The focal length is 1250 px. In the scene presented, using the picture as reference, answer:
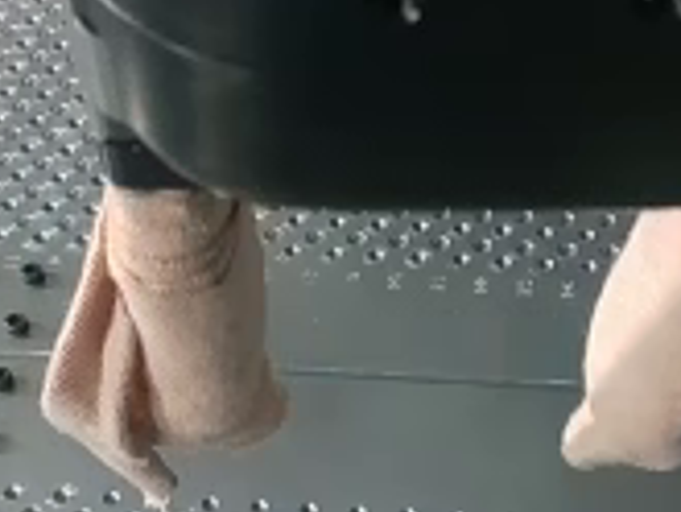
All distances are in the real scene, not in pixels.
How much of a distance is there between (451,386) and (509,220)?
0.10m

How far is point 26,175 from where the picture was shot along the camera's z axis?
0.63 metres

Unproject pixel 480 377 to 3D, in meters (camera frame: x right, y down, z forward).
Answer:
(0.061, 0.053, 0.541)

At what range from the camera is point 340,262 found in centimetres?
58.7

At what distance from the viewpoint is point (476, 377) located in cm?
54.1

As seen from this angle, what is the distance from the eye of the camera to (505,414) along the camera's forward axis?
529 millimetres

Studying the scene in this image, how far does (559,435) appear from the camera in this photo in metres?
0.52

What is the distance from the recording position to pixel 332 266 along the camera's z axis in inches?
23.06

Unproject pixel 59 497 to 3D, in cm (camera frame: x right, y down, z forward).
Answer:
(-11.4, 9.8, 50.6)

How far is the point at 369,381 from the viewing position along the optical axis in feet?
1.77

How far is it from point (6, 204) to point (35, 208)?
1.5 centimetres

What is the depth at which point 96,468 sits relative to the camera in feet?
1.68

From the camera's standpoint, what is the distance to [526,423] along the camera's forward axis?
52.6 cm

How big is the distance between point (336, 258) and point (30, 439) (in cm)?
16.2

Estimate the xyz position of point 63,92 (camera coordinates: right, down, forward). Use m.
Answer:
(-0.145, -0.085, 0.667)
